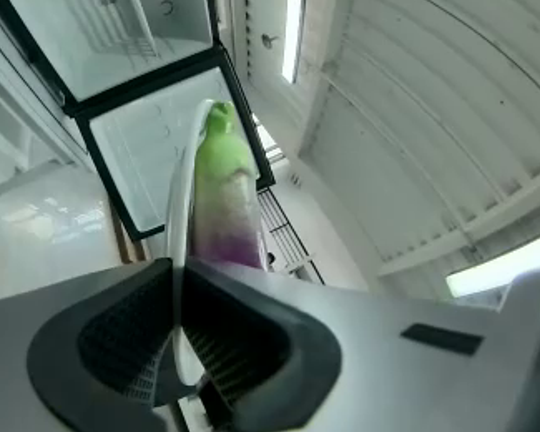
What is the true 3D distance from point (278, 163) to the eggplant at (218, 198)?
4.19m.
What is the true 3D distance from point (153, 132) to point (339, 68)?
2.49m.
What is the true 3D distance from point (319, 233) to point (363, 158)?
1.32m.
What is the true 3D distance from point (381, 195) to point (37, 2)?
3.28m.
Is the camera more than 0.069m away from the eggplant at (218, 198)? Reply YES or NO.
YES.
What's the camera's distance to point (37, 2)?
0.29m.
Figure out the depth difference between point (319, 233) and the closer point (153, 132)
3.30m.
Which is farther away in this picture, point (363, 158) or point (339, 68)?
Point (363, 158).
